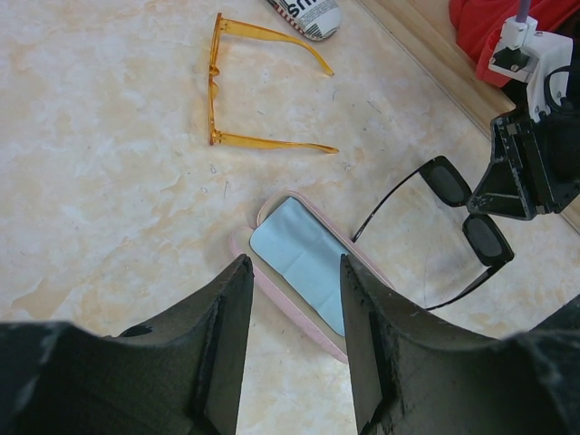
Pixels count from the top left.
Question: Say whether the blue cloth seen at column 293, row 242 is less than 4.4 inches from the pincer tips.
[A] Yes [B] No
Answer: B

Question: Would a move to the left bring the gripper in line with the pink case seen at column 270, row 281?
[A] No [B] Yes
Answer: B

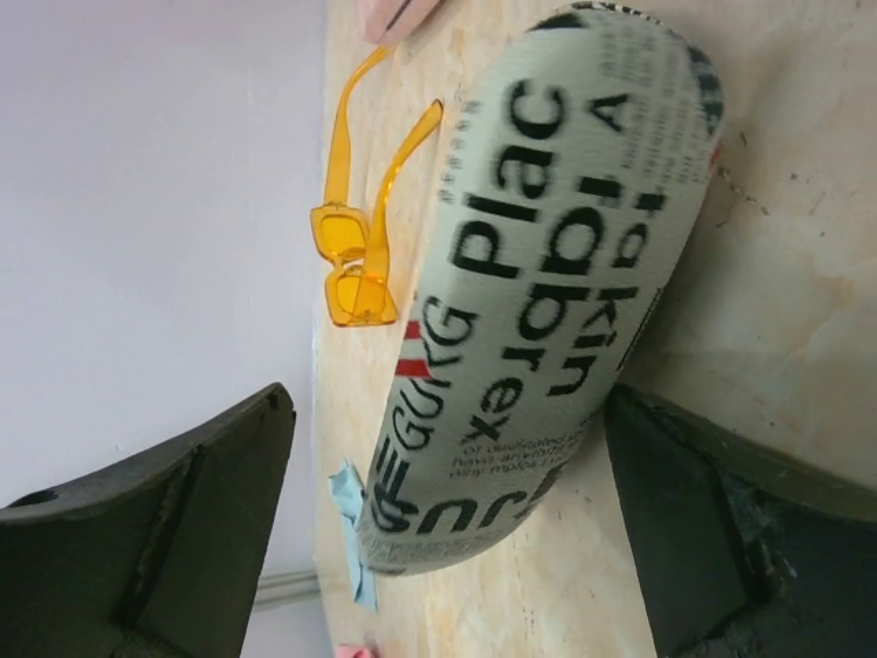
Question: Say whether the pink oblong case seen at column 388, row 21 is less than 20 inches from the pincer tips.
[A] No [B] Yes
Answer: B

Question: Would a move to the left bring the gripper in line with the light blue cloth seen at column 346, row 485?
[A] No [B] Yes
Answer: B

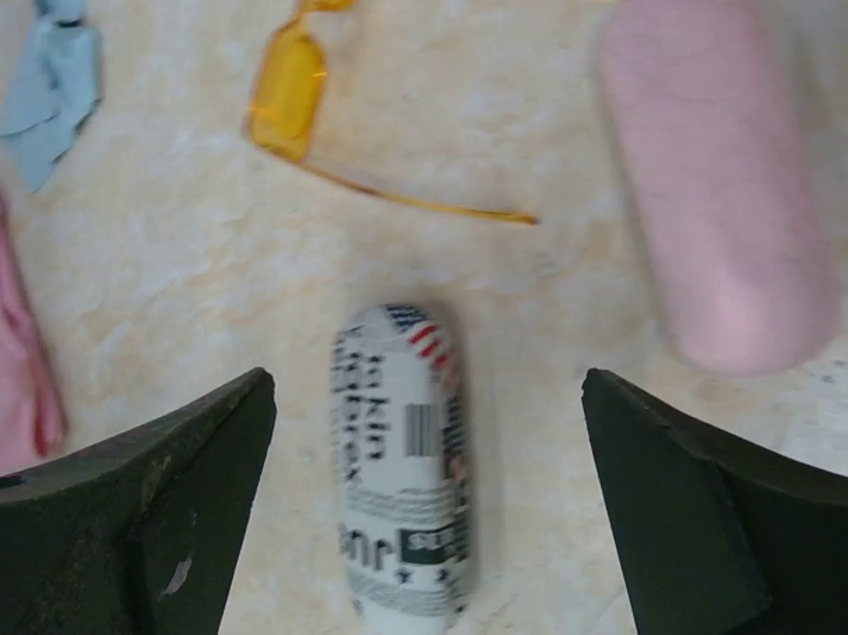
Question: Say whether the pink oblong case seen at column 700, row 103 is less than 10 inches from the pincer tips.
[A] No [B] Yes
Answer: B

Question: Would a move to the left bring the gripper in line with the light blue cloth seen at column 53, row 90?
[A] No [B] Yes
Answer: B

